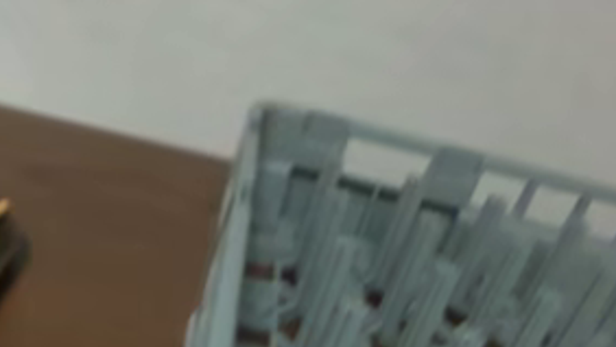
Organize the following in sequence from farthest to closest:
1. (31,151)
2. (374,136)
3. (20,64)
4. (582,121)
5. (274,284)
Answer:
(582,121) → (20,64) → (31,151) → (374,136) → (274,284)

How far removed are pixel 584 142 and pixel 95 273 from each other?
1.414 ft

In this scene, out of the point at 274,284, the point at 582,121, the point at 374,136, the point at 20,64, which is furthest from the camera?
the point at 582,121

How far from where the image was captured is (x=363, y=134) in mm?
500

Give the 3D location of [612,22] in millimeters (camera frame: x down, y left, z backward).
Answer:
(-117, -234, -603)

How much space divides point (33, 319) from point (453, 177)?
29.3 cm

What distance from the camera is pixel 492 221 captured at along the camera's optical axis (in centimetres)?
50.9

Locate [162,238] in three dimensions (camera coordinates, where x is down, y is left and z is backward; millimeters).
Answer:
(46, 102, -485)

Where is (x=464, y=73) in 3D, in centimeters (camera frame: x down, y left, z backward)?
(-8.1, -12.5, -61.2)

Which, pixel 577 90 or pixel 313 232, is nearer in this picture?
pixel 313 232

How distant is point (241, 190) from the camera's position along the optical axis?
362 mm

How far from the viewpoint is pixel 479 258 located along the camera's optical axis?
0.51 meters

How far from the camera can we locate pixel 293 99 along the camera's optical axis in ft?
2.01

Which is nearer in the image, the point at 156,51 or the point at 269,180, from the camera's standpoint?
the point at 269,180

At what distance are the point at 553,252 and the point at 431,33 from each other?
0.20 m

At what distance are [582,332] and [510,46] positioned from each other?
24.6 centimetres

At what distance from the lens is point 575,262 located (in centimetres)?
49.4

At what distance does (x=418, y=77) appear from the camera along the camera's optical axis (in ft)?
2.01

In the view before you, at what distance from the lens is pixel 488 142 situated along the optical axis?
0.64 m

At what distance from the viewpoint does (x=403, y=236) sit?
509 mm

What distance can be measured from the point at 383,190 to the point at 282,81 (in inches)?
5.86

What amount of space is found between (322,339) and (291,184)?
157 millimetres
